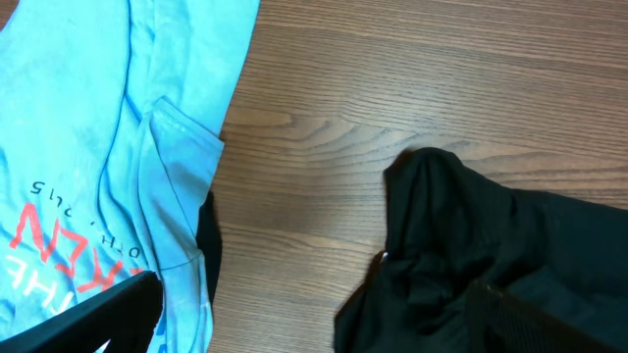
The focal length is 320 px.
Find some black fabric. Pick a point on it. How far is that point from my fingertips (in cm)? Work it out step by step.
Where the fingertips would meet: at (311, 290), depth ~ 9.5 cm
Black fabric: at (208, 231), depth ~ 33.6 cm
Ahead = object depth - fingertip depth = 33.6 - 9.5 = 24.1 cm
Right of the fingertips ~ -11.2 cm
Down from the fingertips ~ 2.4 cm
Distance = sqrt(ahead**2 + right**2 + down**2) = sqrt(24.1**2 + (-11.2)**2 + 2.4**2) = 26.7 cm
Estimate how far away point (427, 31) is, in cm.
32.1
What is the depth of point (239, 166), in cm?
33.7
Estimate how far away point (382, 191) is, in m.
0.34
